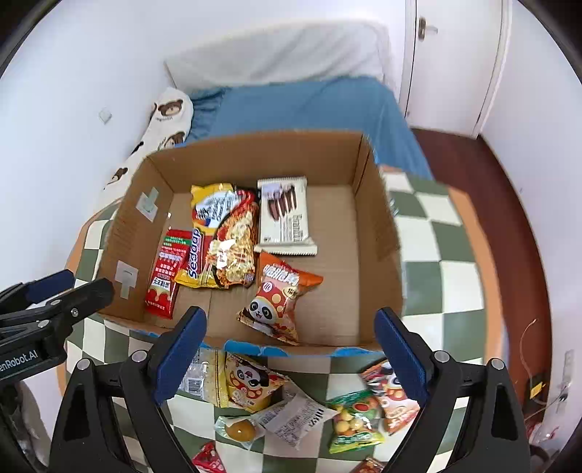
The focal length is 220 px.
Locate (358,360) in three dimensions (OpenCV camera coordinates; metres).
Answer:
(0.085, 0.142, 0.239)

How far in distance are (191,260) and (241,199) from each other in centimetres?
11.1

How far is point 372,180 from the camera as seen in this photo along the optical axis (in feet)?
0.806

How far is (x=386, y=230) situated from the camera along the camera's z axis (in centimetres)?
21.3

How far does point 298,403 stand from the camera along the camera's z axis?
227mm

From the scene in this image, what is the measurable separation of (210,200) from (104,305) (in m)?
0.238

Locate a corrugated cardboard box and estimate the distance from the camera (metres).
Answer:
[378,218], 0.230 metres

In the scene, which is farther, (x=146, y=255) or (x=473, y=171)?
(x=473, y=171)

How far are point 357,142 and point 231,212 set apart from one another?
0.190 m

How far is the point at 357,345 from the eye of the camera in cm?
24.2

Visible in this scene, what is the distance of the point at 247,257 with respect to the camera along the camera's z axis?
0.278 metres

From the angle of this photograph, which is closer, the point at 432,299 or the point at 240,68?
the point at 432,299

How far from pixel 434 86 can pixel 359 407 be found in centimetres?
189.3

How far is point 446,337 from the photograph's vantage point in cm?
22.8

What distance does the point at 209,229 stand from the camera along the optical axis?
0.283m

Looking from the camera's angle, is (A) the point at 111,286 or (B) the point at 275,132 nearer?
(A) the point at 111,286

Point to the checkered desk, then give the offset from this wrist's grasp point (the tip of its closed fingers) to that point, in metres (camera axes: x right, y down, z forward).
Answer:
[440,269], offset (0.212, 0.000, 0.134)

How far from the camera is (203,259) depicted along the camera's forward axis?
0.270 metres

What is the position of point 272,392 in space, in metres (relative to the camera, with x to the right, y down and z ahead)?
(-0.020, 0.178, 0.229)
